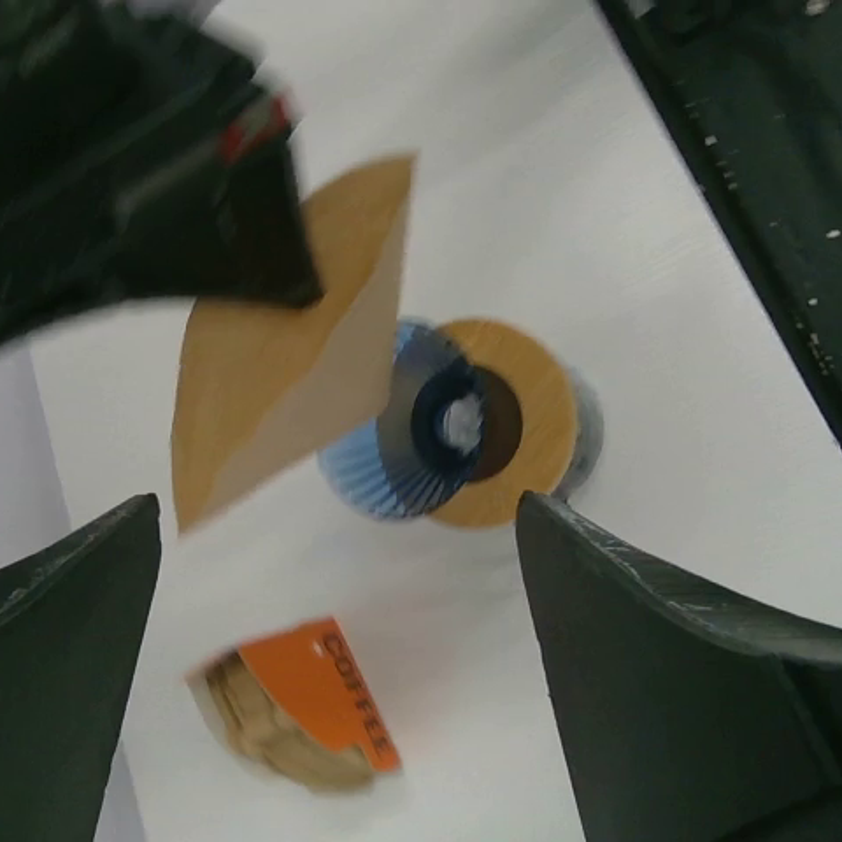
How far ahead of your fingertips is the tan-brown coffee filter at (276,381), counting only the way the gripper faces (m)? 0.077 m
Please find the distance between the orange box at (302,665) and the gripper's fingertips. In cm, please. 38.3 cm
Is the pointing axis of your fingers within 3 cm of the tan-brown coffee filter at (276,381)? no
